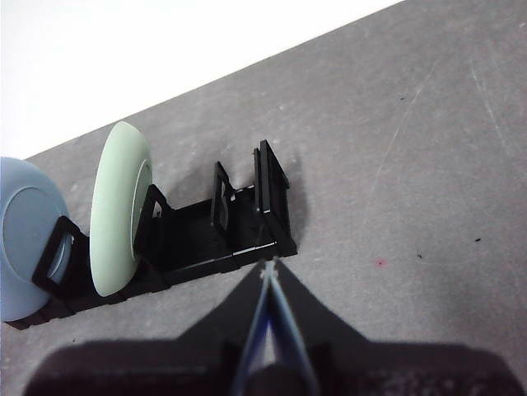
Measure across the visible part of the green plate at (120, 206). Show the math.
Actual size ≈ 18.2 cm
Opposite edges: (104, 296), (132, 126)
Apparent size = √((132 − 104)² + (296 − 126)²) = 172 px
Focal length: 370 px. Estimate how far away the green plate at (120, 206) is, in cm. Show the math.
Distance = focal length × actual size ÷ apparent size = 370 × 18.2 ÷ 172 = 39.2 cm
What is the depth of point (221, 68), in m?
0.782
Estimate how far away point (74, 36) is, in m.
0.722
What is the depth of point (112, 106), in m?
0.829
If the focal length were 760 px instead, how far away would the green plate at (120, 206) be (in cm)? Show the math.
Distance = focal length × actual size ÷ apparent size = 760 × 18.2 ÷ 172 = 80.4 cm
